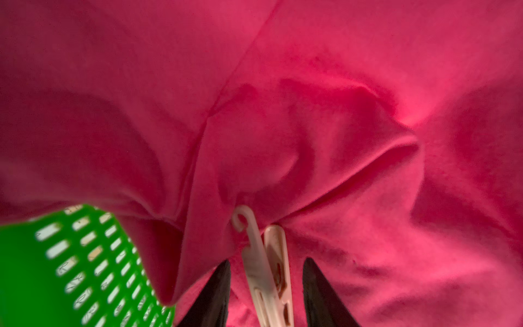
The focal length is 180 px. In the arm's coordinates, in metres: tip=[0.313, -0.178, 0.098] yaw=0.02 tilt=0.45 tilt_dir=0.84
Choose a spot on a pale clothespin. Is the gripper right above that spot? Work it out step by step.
Pale clothespin: pixel (268, 283)
Spot straight below the gripper: (264, 266)
Error right in the picture ~ -0.001 m
Error up in the picture ~ -0.003 m
Picture right, in the arm's axes = (cos(yaw), sin(yaw)) = (cos(0.02), sin(0.02)) = (1.000, 0.020)
Picture up, in the arm's axes = (-sin(yaw), cos(yaw)) = (-0.020, 1.000)
Move = error right * picture right + error up * picture up = -0.001 * (1.000, 0.020) + (-0.003) * (-0.020, 1.000) = (-0.001, -0.003) m
New position = tip + move = (0.313, -0.178) + (-0.001, -0.003) = (0.312, -0.181) m
Length of the move = sqrt((-0.001)**2 + (-0.003)**2) = 0.003 m
Lined up (within 0.02 m)? 0.003 < 0.02, so yes
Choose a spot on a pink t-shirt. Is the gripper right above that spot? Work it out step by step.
Pink t-shirt: pixel (311, 112)
Spot straight below the gripper: (264, 266)
Error right in the picture ~ 0.018 m
Error up in the picture ~ 0.072 m
Picture right, in the arm's axes = (cos(yaw), sin(yaw)) = (cos(0.02), sin(0.02)) = (1.000, 0.020)
Picture up, in the arm's axes = (-sin(yaw), cos(yaw)) = (-0.020, 1.000)
Move = error right * picture right + error up * picture up = 0.018 * (1.000, 0.020) + 0.072 * (-0.020, 1.000) = (0.017, 0.072) m
New position = tip + move = (0.313, -0.178) + (0.017, 0.072) = (0.330, -0.106) m
Length of the move = sqrt(0.017**2 + 0.072**2) = 0.074 m
Lined up (within 0.02 m)? 0.074 >= 0.02, so no
